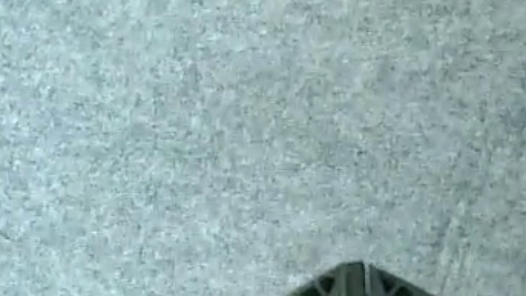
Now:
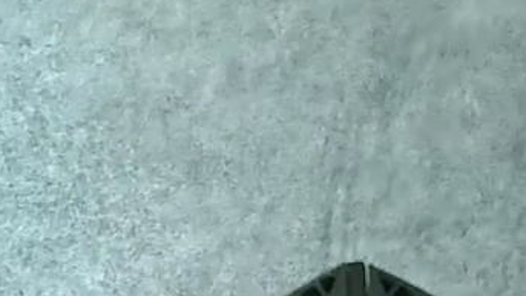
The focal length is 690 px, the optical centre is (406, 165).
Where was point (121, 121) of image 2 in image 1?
[270, 92]
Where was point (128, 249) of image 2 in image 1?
[247, 211]
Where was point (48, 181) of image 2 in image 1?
[188, 131]
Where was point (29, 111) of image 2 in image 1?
[187, 63]
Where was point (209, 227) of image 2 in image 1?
[329, 209]
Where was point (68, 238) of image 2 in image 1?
[194, 187]
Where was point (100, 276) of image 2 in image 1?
[216, 230]
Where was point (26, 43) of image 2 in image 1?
[199, 1]
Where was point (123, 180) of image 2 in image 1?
[258, 146]
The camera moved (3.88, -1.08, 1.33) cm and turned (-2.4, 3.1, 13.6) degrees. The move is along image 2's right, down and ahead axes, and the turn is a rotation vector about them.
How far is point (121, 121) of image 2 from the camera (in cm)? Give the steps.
Same point in image 1: (270, 92)
Lens distortion: small
With the camera's turn undone = (270, 92) rotated by (2.4, -3.1, -13.6) degrees = (213, 101)
Shift in x = 213 − 121 = 92 px
Pixels from centre = 213 − 406 = -193 px
Depth = (focal length × move right − pixels from centre × move ahead) / shift = (690 × 3.88 − (-193) × 1.33) / 92 = (2677.2 − (-256.69)) / 92 = 2933.89 / 92 = 31.9 cm
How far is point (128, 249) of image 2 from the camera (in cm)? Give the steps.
Same point in image 1: (247, 211)
Lens distortion: small
With the camera's turn undone = (247, 211) rotated by (2.4, -3.1, -13.6) degrees = (220, 224)
Shift in x = 220 − 128 = 92 px
Pixels from centre = 220 − 406 = -186 px
Depth = (focal length × move right − pixels from centre × move ahead) / shift = (690 × 3.88 − (-186) × 1.33) / 92 = (2677.2 − (-247.38)) / 92 = 2924.58 / 92 = 31.8 cm
